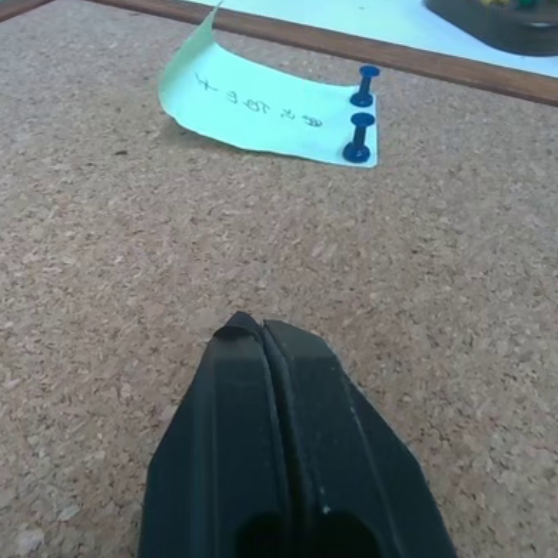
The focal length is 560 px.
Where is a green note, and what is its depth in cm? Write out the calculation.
Position in the image: (256, 93)
Opposite edges: (173, 55), (378, 137)
Size in pixels = √((378 − 173)² + (137 − 55)²) = 221 px
Real size ≈ 7.6 cm
Depth = focal length × real size ÷ size in pixels = 560 × 7.6 ÷ 221 = 19.3 cm
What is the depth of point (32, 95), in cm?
21.5
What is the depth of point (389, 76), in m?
0.225
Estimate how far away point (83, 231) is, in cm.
15.4
